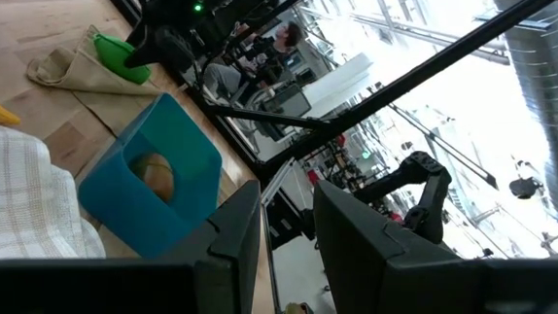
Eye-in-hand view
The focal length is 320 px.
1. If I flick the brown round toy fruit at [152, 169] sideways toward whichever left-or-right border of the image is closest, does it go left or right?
left
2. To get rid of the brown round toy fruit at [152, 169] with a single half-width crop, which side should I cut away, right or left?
left
